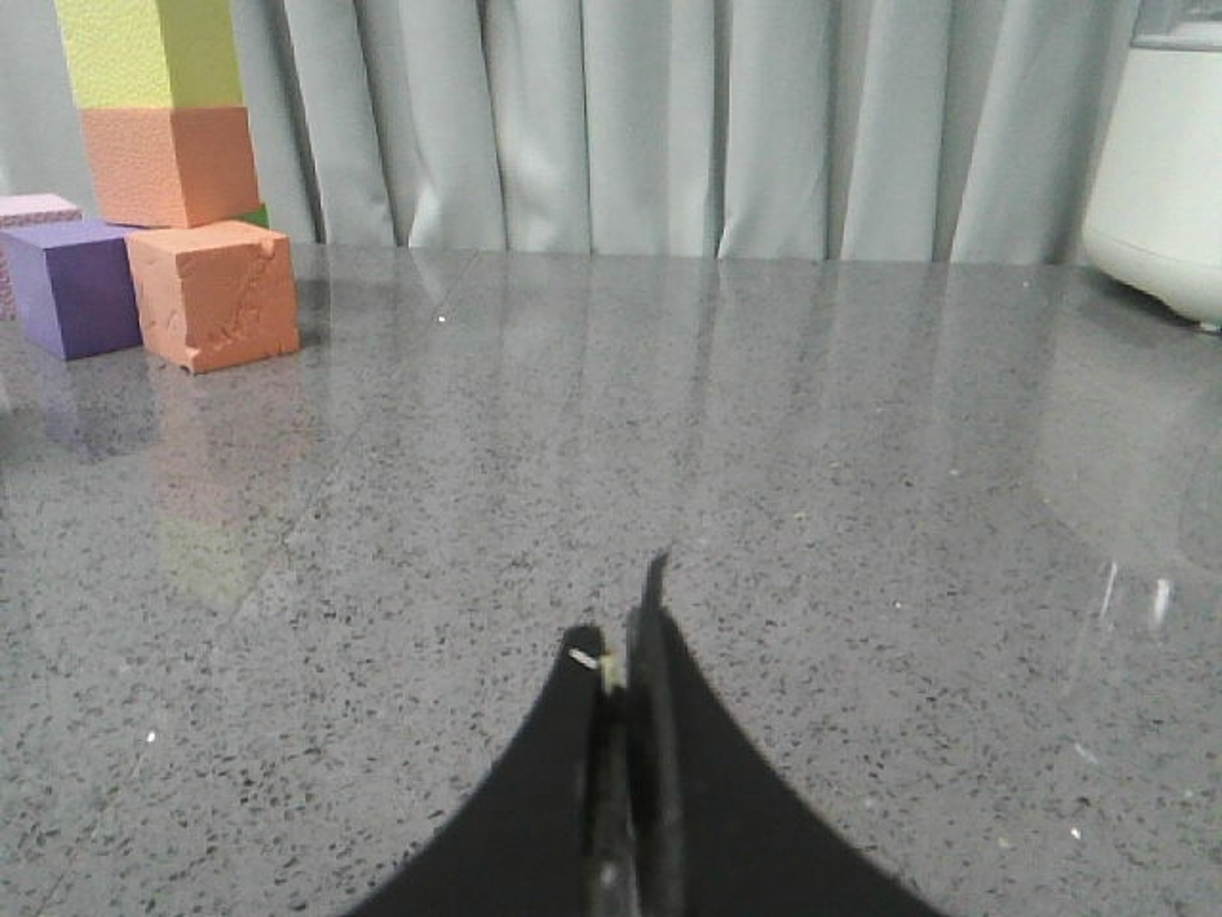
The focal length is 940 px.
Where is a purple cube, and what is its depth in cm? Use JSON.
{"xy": [69, 272], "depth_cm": 48.3}
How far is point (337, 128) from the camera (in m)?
0.73
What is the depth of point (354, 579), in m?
0.31
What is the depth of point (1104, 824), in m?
0.22
